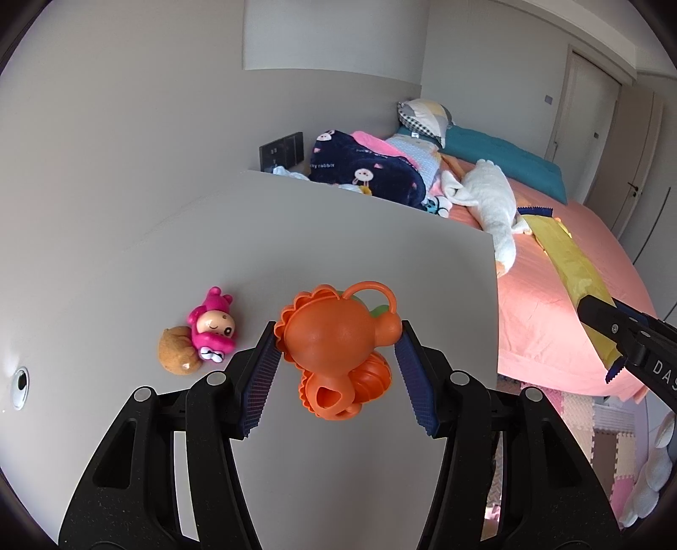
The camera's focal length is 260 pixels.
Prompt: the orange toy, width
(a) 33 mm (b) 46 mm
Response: b

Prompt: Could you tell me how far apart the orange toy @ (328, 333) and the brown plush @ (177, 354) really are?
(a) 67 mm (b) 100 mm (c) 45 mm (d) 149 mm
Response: d

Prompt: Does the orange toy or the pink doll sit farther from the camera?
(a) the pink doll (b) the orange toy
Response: a

